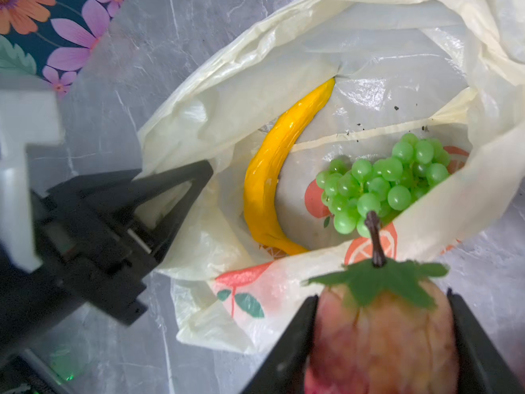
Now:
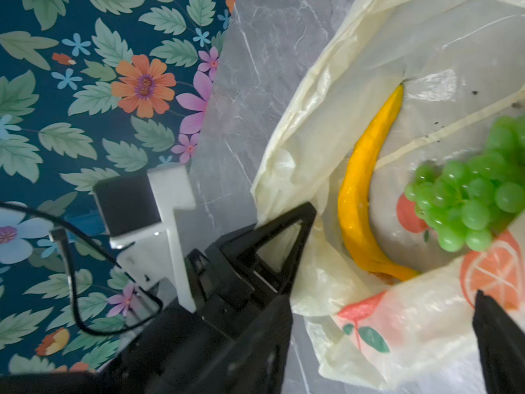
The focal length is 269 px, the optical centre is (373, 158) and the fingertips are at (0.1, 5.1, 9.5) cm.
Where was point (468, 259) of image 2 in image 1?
[356, 243]
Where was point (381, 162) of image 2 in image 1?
[300, 147]
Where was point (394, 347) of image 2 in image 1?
[269, 313]
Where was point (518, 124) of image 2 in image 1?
[419, 142]
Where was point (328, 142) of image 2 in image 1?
[249, 108]
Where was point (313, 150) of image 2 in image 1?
[230, 111]
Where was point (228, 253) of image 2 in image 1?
[97, 206]
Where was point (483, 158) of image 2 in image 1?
[387, 162]
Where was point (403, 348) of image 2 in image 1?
[278, 315]
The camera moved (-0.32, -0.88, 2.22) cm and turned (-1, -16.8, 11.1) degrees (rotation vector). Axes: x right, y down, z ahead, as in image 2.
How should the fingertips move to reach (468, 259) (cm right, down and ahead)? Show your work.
Same point in image 1: (356, 243)
Lens distortion: small
With the camera's turn undone = (356, 243) rotated by (1, 16.8, -11.1) degrees = (452, 235)
Disparity in y = 235 - 259 = -24 px
Pixels from centre = 235 - 158 = 77 px
Depth = (focal length * move down - pixels from centre * move ahead) / disparity = (269 * (-0.88) - 77 * 2.22) / (-24) = (-236.72 - 170.94) / (-24) = -407.66 / (-24) = 17.0 cm
Right of the camera: about 6.0 cm
Down from the camera: about 5.9 cm
From the fingertips = (right, down, depth) - fingertips = (6.0, 5.9, 17.0) - (0.1, 5.1, 9.5) = (5.9, 0.8, 7.5) cm
Between the fingers? no
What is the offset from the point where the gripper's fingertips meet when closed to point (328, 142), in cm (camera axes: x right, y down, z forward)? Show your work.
Same point in image 1: (249, 108)
Lens distortion: small, but non-square pixels can throw off triangulation
Depth: about 23.5 cm
Right of the camera = (x - centre x) * depth / focal length = (328 - 373) * 23.5 / 269 = -3.9 cm
Down from the camera = (y - centre y) * depth / focal length = (142 - 158) * 23.5 / 269 = -1.4 cm
From the fingertips = (right, down, depth) - fingertips = (-3.9, -1.4, 23.5) - (0.1, 5.1, 9.5) = (-4.0, -6.5, 14.0) cm
Between the fingers? no
